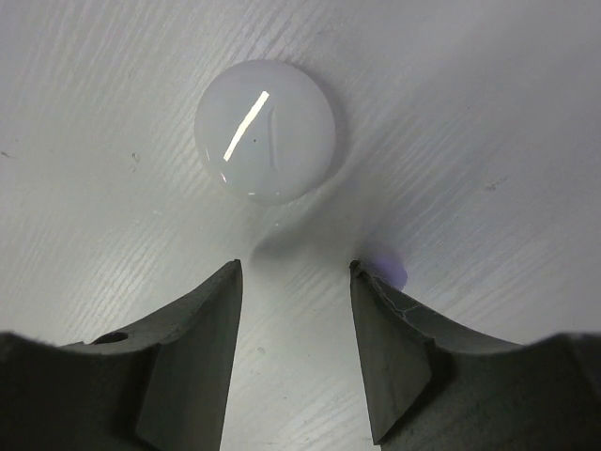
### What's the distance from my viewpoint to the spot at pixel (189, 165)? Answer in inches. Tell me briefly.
I'd say 5.9 inches.

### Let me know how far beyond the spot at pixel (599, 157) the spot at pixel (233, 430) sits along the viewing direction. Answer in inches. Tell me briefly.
I'd say 3.3 inches.

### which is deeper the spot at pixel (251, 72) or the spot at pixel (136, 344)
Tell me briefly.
The spot at pixel (251, 72), I'd say.

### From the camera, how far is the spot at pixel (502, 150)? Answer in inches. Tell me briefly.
Approximately 4.9 inches.

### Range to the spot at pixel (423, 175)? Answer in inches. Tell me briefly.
5.2 inches, roughly.

